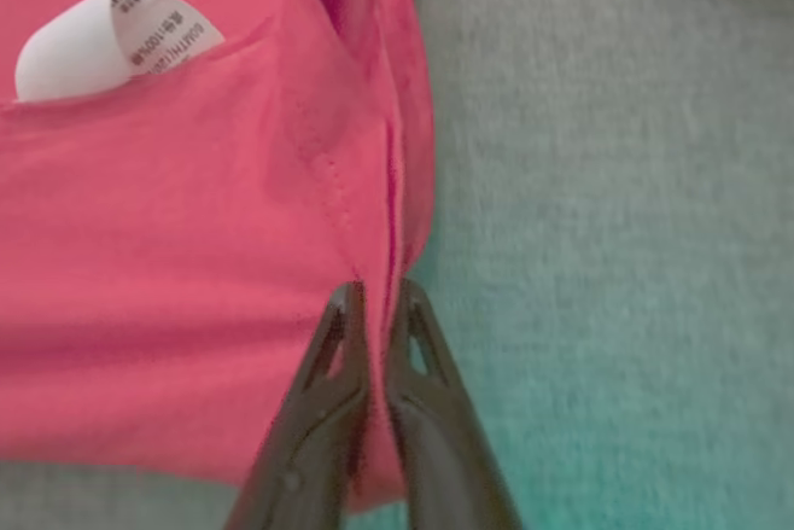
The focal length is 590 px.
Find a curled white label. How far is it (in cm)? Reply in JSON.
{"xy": [116, 40], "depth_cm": 11.7}
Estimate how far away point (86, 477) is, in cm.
11.3
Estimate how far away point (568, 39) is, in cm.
12.9
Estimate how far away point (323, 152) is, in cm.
11.5
